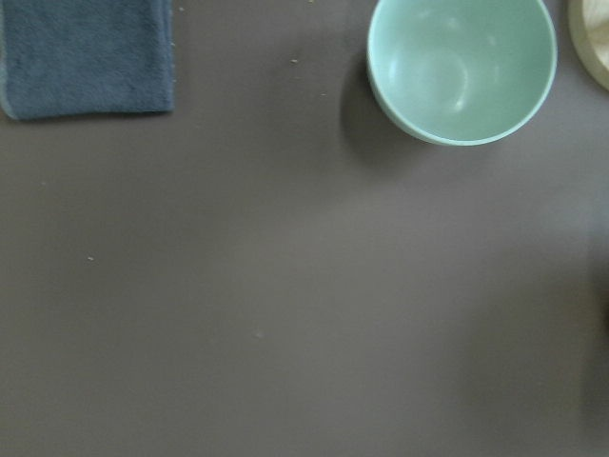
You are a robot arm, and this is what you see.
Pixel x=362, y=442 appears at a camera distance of 13.8 in.
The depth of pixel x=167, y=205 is 13.6 in.
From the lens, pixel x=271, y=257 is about 13.7 in away.
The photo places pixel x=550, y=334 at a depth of 14.3 in.
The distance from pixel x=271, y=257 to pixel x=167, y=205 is 3.6 in.
